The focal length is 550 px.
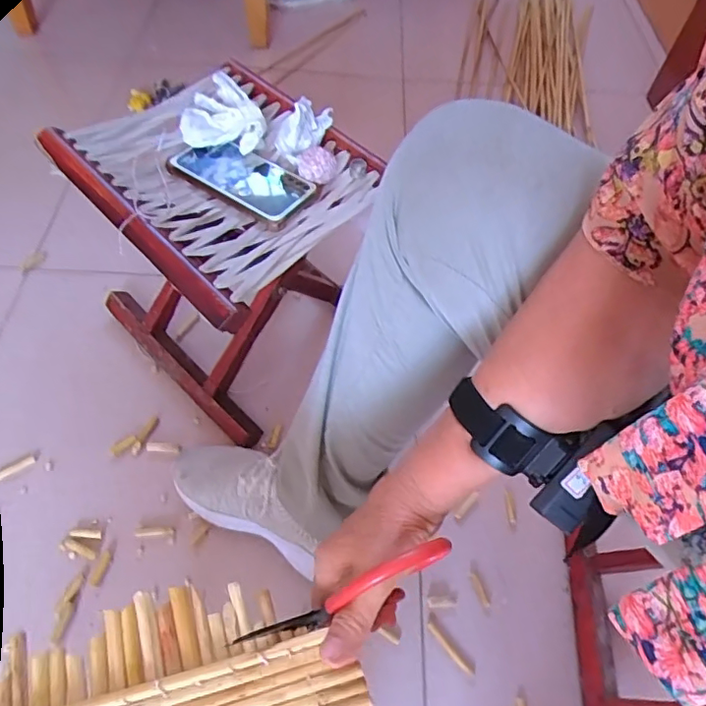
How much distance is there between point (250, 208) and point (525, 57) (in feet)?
3.41

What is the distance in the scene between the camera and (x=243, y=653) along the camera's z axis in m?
0.33

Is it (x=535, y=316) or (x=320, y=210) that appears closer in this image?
(x=535, y=316)

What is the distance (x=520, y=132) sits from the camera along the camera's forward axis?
1.269 ft

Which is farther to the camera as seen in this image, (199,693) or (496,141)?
(496,141)

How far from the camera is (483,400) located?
1.105 ft

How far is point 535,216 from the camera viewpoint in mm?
357

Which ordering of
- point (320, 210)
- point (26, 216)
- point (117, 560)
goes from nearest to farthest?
point (320, 210) < point (117, 560) < point (26, 216)

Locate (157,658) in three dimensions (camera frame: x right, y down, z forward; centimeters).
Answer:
(-11.5, 18.0, 32.6)

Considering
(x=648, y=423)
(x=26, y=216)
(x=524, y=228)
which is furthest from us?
(x=26, y=216)

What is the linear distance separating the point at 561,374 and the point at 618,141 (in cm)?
121.3

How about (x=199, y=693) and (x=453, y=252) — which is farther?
(x=453, y=252)

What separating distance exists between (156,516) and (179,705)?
0.39 metres

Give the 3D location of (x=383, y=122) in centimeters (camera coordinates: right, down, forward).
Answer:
(8.3, -61.9, 147.9)

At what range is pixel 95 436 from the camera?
71.7 centimetres

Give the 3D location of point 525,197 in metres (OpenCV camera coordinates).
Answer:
(0.113, -0.102, 0.360)

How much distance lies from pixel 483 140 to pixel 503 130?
0.02 meters

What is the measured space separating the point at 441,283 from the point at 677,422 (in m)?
0.24

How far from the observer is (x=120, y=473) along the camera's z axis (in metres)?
0.70

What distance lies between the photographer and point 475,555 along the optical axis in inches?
26.81

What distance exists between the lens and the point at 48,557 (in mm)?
643

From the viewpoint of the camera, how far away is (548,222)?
14.01 inches

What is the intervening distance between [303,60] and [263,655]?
1244mm
